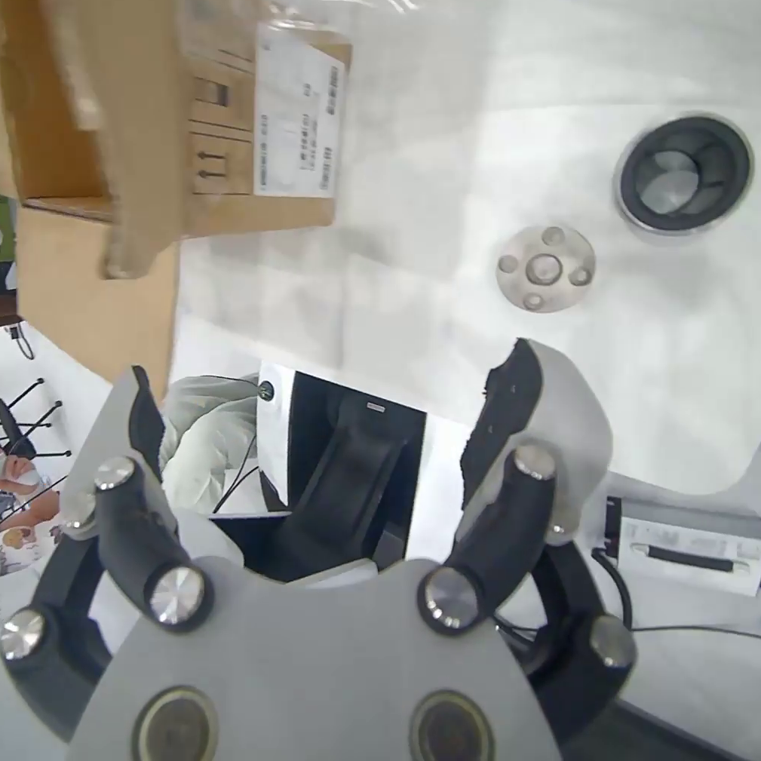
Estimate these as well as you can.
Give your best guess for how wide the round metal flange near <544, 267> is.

5.8 cm

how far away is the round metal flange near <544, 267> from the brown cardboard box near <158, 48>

24.3 cm

